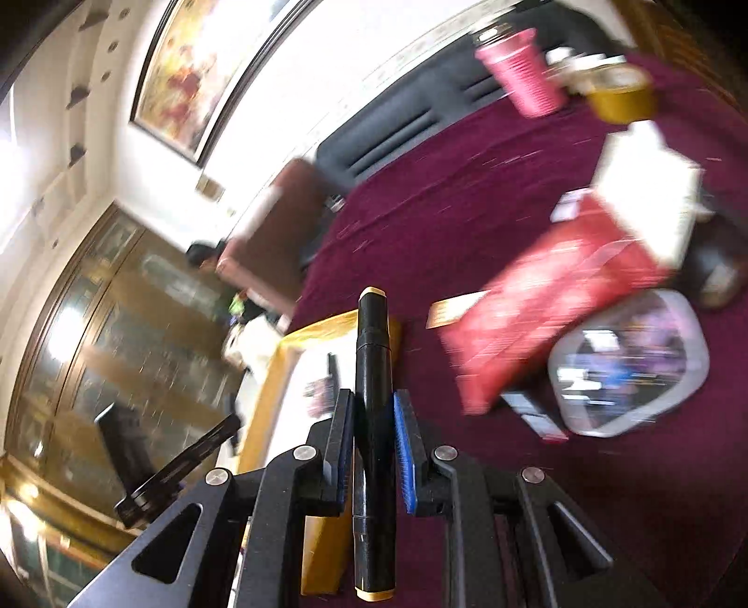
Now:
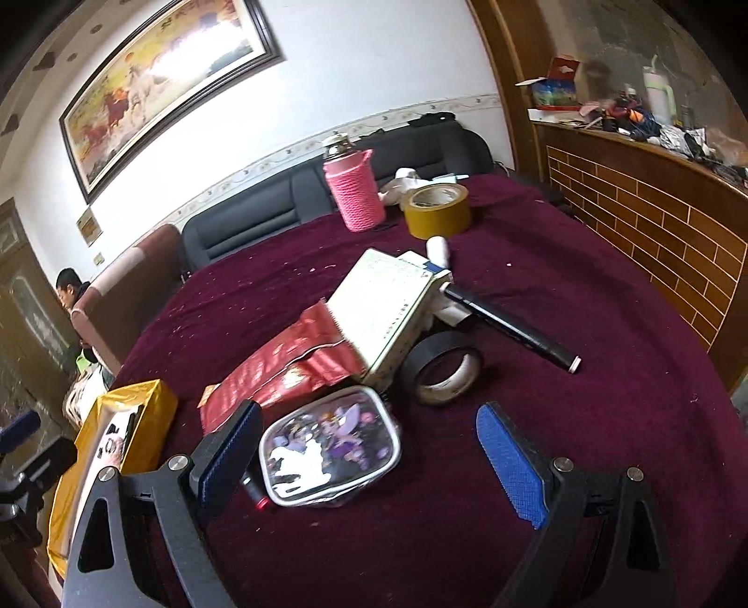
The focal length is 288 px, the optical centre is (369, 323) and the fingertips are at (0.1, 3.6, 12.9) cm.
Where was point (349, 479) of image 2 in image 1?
[659, 396]
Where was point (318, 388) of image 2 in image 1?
[619, 293]
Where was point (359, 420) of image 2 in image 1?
[657, 327]
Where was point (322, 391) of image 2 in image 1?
[619, 296]
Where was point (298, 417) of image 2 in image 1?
[591, 328]
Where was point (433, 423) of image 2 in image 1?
[713, 330]
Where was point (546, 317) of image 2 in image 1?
out of view
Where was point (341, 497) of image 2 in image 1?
[654, 416]
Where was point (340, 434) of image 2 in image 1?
[641, 345]
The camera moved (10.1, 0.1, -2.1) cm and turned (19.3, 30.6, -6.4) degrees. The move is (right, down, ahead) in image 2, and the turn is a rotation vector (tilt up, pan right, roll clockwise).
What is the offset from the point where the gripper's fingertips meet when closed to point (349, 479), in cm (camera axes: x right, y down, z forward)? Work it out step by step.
Match in image 1: (659, 396)
Lens distortion: too large to triangulate
Depth by eye ≈ 15.8 cm
Right of the camera ≈ -1.2 cm
Down from the camera ≈ 9.6 cm
Offset = (right, down, depth) - fingertips = (-1.2, 9.6, 15.8) - (0.1, 3.6, 12.9) = (-1.3, 6.0, 2.9) cm
Would closing now pinch that exact spot? no
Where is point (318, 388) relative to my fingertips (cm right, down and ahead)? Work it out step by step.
Match in image 1: (619, 293)
Lens distortion: too large to triangulate
Depth by eye ≈ 19.7 cm
Right of the camera ≈ -3.6 cm
Down from the camera ≈ 4.6 cm
Offset = (right, down, depth) - fingertips = (-3.6, 4.6, 19.7) - (0.1, 3.6, 12.9) = (-3.7, 1.0, 6.8) cm
Would closing now pinch that exact spot? no
